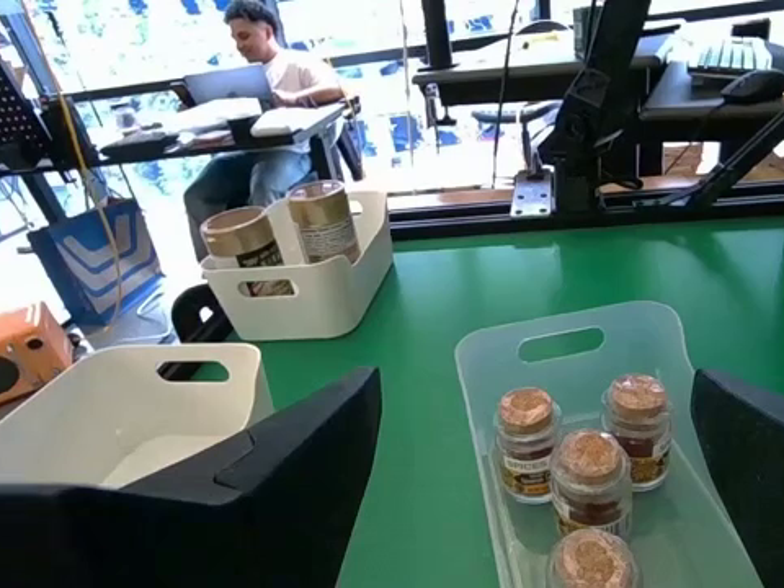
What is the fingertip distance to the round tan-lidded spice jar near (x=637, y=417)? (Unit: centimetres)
approx. 19.7cm
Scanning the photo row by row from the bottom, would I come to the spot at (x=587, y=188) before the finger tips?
no
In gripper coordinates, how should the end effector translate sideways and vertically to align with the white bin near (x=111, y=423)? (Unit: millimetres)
left 270mm, down 156mm
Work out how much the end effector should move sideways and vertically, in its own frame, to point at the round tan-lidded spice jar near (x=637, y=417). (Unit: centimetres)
right 7.8cm, down 10.2cm
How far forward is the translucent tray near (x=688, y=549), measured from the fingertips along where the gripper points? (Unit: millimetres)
approx. 122mm
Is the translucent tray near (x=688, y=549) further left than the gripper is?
no
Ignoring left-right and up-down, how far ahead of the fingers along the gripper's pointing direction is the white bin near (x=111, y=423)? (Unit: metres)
approx. 0.223m
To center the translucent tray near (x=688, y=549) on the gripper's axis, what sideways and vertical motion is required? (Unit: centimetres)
right 10.4cm, down 16.6cm
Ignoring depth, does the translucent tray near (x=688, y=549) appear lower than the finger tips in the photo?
yes
